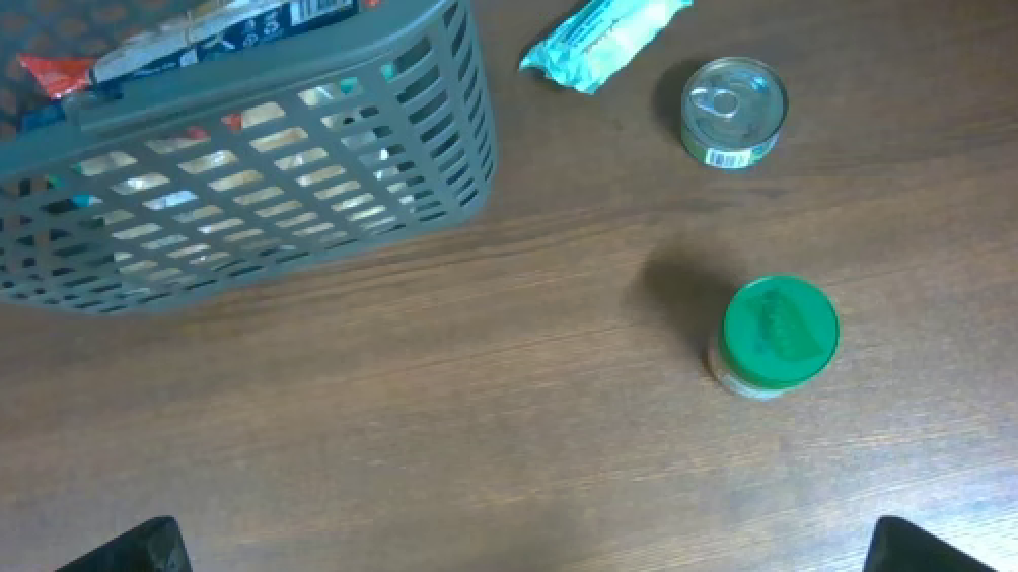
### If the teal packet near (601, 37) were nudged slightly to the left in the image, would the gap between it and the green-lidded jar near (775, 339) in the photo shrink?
no

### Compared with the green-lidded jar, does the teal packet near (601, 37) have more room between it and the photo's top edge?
no

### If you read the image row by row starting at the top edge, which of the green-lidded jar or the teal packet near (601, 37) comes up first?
the teal packet

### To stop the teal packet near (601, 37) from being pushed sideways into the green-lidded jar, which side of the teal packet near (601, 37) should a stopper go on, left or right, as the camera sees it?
right

